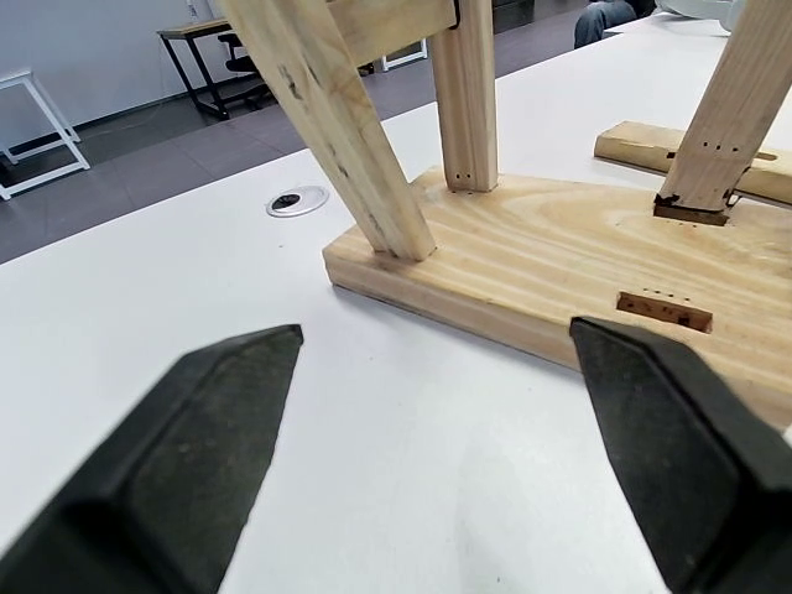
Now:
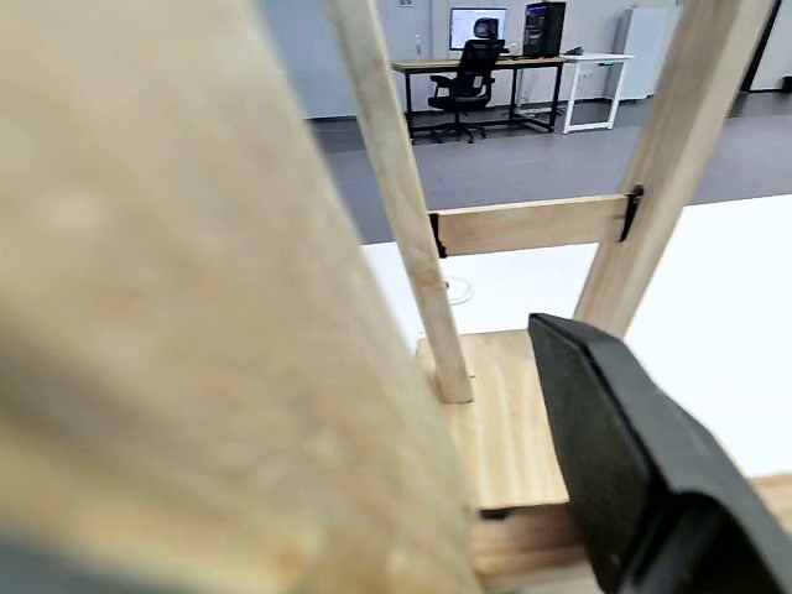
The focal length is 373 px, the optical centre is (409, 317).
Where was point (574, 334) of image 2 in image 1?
on the gripper
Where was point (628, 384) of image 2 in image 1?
on the gripper
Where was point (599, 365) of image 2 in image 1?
on the gripper
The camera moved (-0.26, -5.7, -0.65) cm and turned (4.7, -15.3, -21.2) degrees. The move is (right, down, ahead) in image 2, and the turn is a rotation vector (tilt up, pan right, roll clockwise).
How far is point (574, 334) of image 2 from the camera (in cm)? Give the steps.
Match in image 1: it moves with the camera, so can't triangulate
Depth by eye ≈ 7.3 cm
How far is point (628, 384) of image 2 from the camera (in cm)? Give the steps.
Match in image 1: it moves with the camera, so can't triangulate
Depth by eye ≈ 6.2 cm
